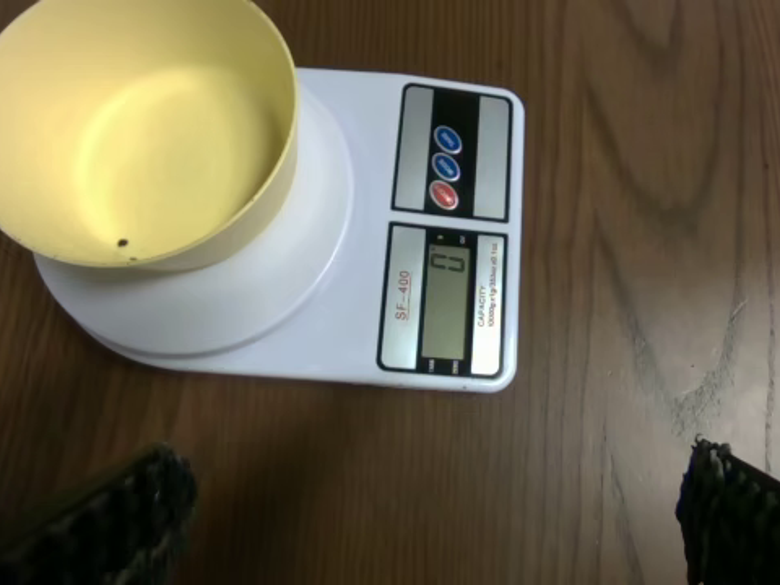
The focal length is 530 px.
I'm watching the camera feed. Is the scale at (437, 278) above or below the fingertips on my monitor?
above
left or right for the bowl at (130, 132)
left
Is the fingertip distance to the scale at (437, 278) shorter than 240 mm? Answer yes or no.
yes
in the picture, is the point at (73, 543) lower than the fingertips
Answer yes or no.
yes
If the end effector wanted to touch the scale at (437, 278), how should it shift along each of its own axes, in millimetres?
left by 1 mm, down by 28 mm, forward by 149 mm
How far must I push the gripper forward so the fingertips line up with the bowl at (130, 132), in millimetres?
~164 mm
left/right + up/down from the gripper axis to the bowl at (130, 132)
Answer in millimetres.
left by 134 mm, up by 35 mm
